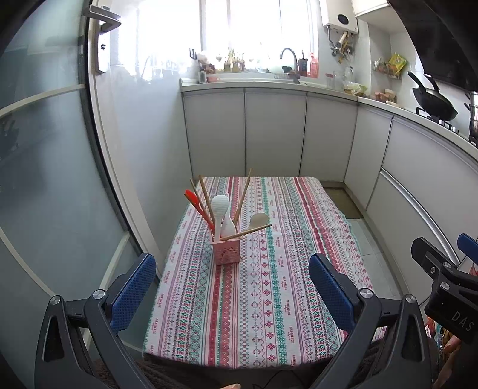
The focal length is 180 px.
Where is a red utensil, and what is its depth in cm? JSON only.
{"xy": [193, 199], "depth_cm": 44.9}
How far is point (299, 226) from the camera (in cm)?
60.4
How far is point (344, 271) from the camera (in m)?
0.436
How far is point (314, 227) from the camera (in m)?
0.592
